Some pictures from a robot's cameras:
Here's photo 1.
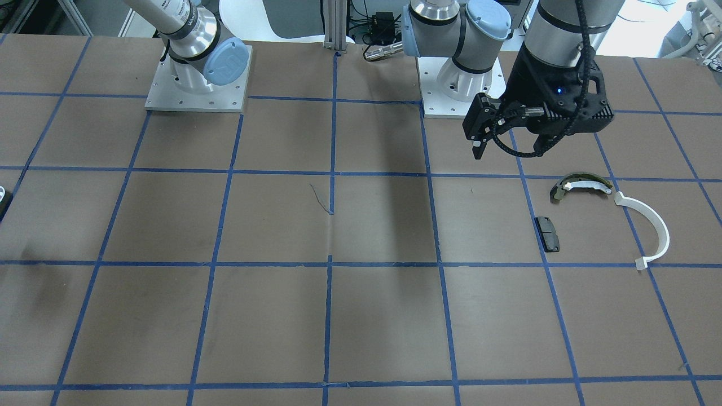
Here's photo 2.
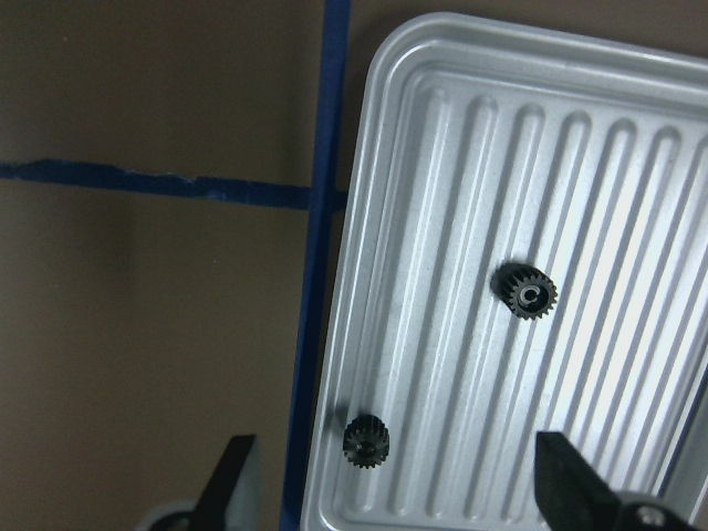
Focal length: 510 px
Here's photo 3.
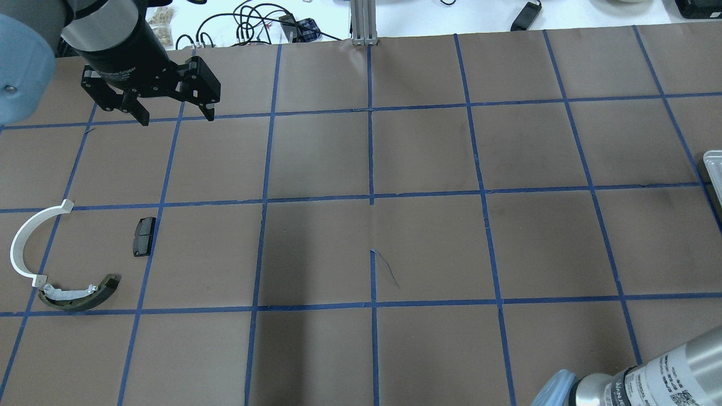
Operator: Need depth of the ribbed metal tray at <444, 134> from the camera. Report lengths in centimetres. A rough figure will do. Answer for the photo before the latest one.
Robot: 21 cm
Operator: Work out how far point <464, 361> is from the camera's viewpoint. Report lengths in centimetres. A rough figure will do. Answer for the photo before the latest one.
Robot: 24 cm
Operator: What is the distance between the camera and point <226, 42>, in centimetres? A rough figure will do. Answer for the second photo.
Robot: 20 cm
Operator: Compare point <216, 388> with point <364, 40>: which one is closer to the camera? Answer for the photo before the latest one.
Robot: point <364, 40>
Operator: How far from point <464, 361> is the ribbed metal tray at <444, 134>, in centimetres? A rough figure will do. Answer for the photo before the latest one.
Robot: 10 cm
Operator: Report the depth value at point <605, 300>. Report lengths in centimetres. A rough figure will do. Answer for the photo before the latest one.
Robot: 24 cm
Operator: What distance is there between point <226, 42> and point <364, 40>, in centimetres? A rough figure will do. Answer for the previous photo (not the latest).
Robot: 5 cm
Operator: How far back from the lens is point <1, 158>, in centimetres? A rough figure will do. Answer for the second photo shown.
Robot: 21 cm
